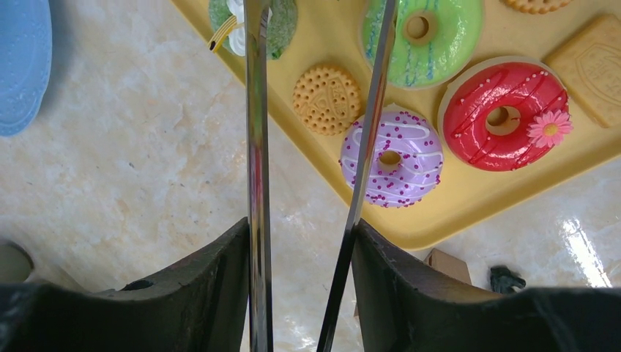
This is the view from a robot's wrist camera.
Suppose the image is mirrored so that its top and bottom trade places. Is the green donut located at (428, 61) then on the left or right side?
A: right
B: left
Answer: A: right
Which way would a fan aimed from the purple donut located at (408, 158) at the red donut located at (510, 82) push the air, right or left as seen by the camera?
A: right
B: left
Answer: A: right
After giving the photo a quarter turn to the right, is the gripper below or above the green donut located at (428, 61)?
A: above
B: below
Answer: A: above
